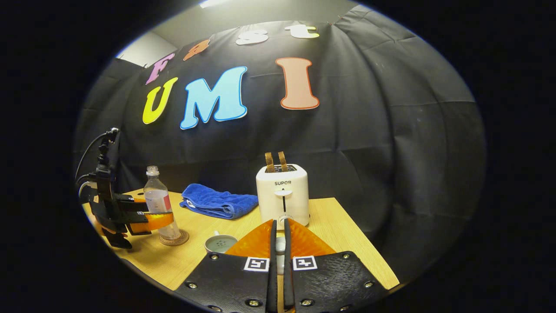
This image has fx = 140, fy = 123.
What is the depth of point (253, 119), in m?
0.52
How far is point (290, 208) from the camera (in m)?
0.30
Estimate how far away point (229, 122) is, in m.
0.52
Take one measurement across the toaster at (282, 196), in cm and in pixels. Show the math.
Actual span: about 11.4 cm
Edge pixels: (258, 199), (308, 194)
Apparent span = sqrt((308 - 258)^2 + (199 - 194)^2) = 50 px
